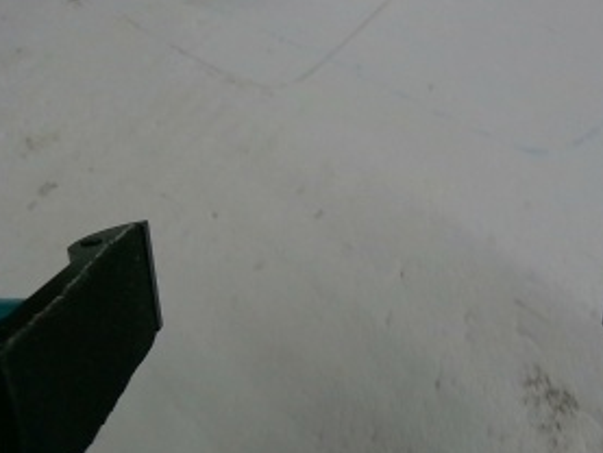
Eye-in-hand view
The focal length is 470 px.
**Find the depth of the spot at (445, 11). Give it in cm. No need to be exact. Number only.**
25

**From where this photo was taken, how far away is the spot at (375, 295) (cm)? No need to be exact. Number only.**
18

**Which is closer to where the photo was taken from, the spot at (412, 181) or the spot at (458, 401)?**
spot at (458, 401)

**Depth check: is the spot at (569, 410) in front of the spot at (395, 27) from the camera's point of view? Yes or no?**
Yes

